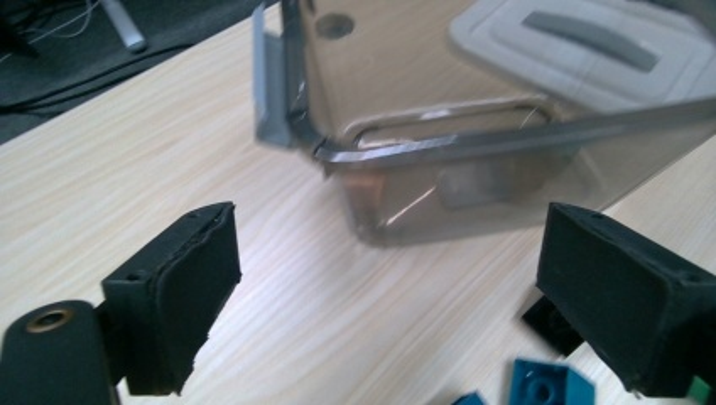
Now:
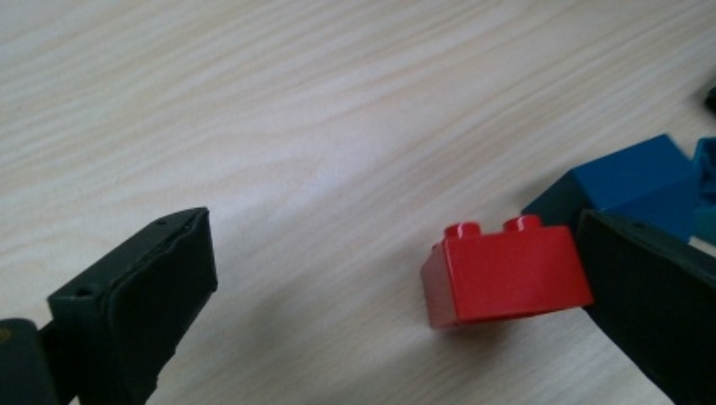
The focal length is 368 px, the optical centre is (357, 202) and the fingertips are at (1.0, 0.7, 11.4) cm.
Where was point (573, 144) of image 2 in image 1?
[448, 368]
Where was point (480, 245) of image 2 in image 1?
out of view
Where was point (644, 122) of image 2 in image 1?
[488, 342]
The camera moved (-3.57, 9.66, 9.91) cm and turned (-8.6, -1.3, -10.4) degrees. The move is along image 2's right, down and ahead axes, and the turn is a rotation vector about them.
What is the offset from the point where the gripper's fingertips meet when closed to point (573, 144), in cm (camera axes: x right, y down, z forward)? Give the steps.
Match in image 1: (448, 368)
Lens distortion: small
Without the rotation = (448, 368) rotated by (8.6, 1.3, 10.4) degrees = (426, 320)
Disparity in y = 320 − 144 = 176 px
Pixels from centre = 320 − 202 = 118 px
Depth = (focal length × move down − pixels from centre × move ahead) ÷ disparity = (368 × 9.66 − 118 × 9.91) ÷ 176 = (3554.88 − 1169.38) ÷ 176 = 2385.5 ÷ 176 = 13.6 cm
Right of the camera = (x − centre x) × depth ÷ focal length = (573 − 357) × 13.6 ÷ 368 = 8.0 cm
Down from the camera = (y − centre y) × depth ÷ focal length = (144 − 202) × 13.6 ÷ 368 = -2.1 cm
From the fingertips = (right, down, depth) − fingertips = (8.0, -2.1, 13.6) − (1.0, 0.7, 11.4) = (7.0, -2.8, 2.2) cm
Would closing now pinch that exact spot? no
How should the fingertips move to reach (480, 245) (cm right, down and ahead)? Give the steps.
Match in image 1: out of view, so can't triangulate
Estimated depth ≈ 8.0 cm
Right of the camera = (x − centre x) × depth ÷ focal length = (480 − 357) × 8.0 ÷ 368 = 2.7 cm
Down from the camera = (y − centre y) × depth ÷ focal length = (245 − 202) × 8.0 ÷ 368 = 0.9 cm
From the fingertips = (right, down, depth) − fingertips = (2.7, 0.9, 8.0) − (1.0, 0.7, 11.4) = (1.7, 0.2, -3.4) cm
Would closing now pinch that exact spot? maybe
